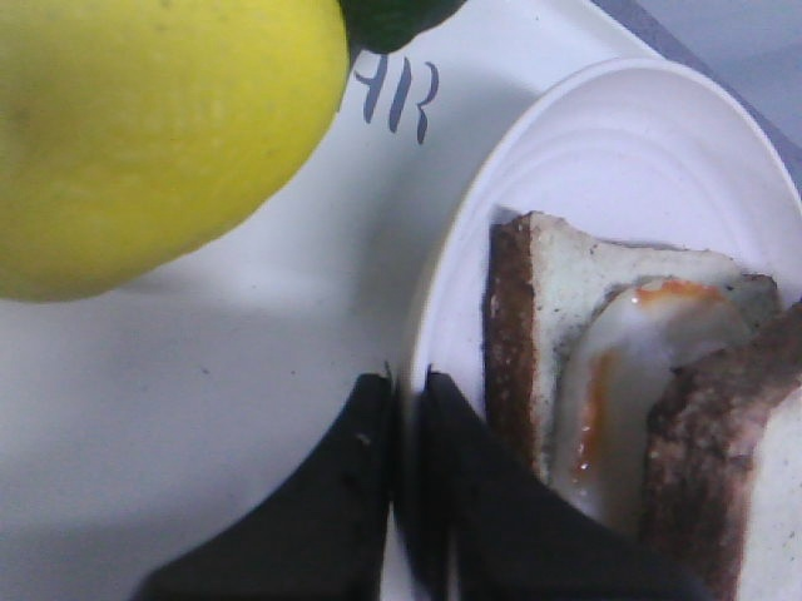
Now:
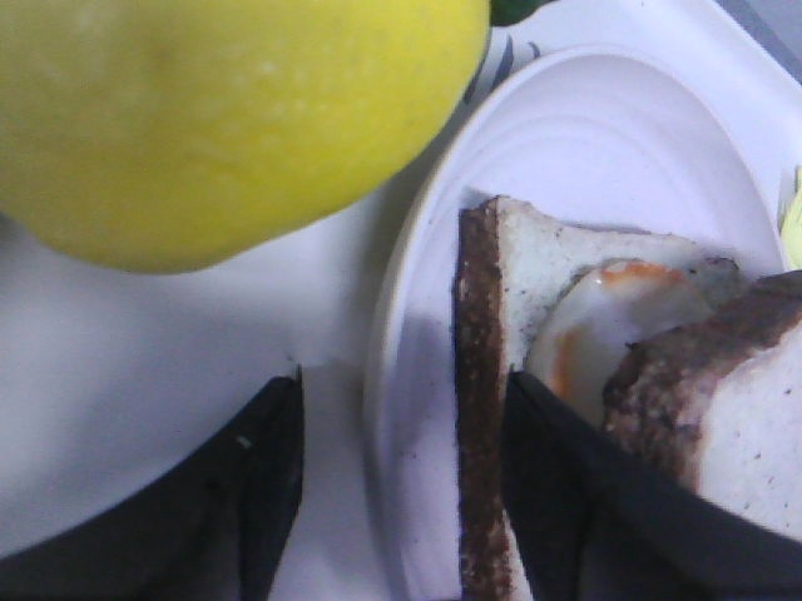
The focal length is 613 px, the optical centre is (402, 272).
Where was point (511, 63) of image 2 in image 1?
[409, 83]
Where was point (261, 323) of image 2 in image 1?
[167, 343]
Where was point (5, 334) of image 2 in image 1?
out of view
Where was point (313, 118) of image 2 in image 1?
[170, 157]
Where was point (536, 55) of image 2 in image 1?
[434, 74]
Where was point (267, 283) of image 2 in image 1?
[172, 305]
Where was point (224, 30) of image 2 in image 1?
[74, 87]
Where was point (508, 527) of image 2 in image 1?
hidden
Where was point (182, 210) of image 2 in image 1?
[55, 246]
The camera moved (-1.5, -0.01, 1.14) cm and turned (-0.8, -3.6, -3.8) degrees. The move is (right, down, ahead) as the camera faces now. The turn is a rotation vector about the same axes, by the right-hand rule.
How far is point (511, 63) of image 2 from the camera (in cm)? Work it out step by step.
Same point in image 1: (409, 83)
Lens distortion: small
With the camera's turn undone = (409, 83) rotated by (0.8, 3.6, 3.8) degrees = (461, 75)
Disparity in x = 461 - 511 = -50 px
Pixels from centre = 461 - 402 = 59 px
Depth = (focal length * move right - pixels from centre * move ahead) / disparity = (613 * (-1.5) - 59 * 1.14) / (-50) = (-919.5 - 67.26) / (-50) = -986.76 / (-50) = 19.7 cm
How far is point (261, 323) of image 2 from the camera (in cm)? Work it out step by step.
Same point in image 1: (167, 343)
Lens distortion: small
With the camera's turn undone = (167, 343) rotated by (0.8, 3.6, 3.8) degrees = (207, 319)
Disparity in x = 207 - 261 = -54 px
Pixels from centre = 207 - 402 = -195 px
Depth = (focal length * move right - pixels from centre * move ahead) / disparity = (613 * (-1.5) - (-195) * 1.14) / (-54) = (-919.5 - (-222.3)) / (-54) = -697.2 / (-54) = 12.9 cm
